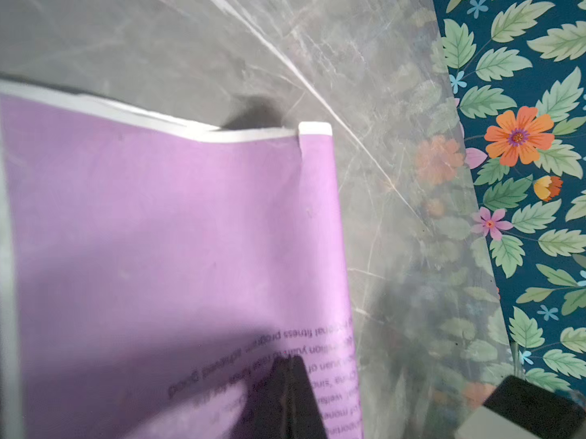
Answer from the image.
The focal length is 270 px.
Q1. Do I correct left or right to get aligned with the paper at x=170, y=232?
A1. left

